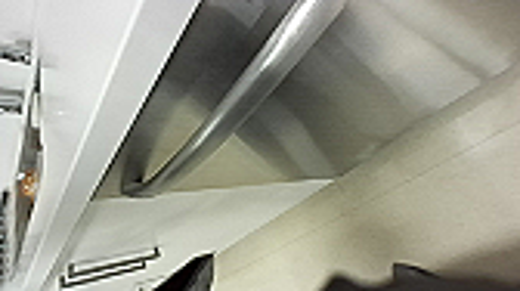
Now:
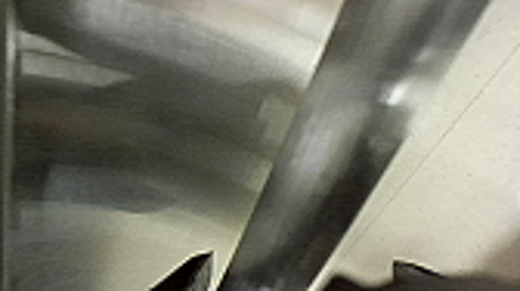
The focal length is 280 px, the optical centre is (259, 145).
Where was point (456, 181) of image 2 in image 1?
[474, 188]
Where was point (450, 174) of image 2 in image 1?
[472, 181]
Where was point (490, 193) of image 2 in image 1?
[500, 209]
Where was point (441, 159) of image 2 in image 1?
[470, 165]
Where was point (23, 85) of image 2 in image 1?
out of view
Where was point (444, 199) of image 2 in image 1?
[455, 200]
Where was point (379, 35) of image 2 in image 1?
out of view
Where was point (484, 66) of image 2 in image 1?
out of view
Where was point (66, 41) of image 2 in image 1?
out of view
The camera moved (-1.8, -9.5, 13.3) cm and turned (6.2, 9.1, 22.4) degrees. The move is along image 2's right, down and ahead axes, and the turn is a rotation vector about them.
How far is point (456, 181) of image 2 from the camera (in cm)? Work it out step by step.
Match in image 1: (474, 188)
Lens distortion: small
Corrected for the turn = (474, 188) rotated by (-6.2, -9.1, -22.4) degrees = (418, 143)
Disparity in x = 418 - 456 = -38 px
Pixels from centre = 418 - 259 = 159 px
Depth = (focal length × move right - pixels from centre × move ahead) / disparity = (280 × (-1.8) - 159 × 13.3) / (-38) = (-504 - 2114.7) / (-38) = -2618.7 / (-38) = 68.9 cm
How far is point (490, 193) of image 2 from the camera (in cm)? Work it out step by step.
Match in image 1: (500, 209)
Lens distortion: small
Corrected for the turn = (500, 209) rotated by (-6.2, -9.1, -22.4) degrees = (445, 152)
Disparity in x = 445 - 490 = -45 px
Pixels from centre = 445 - 259 = 186 px
Depth = (focal length × move right - pixels from centre × move ahead) / disparity = (280 × (-1.8) - 186 × 13.3) / (-45) = (-504 - 2473.8) / (-45) = -2977.8 / (-45) = 66.2 cm
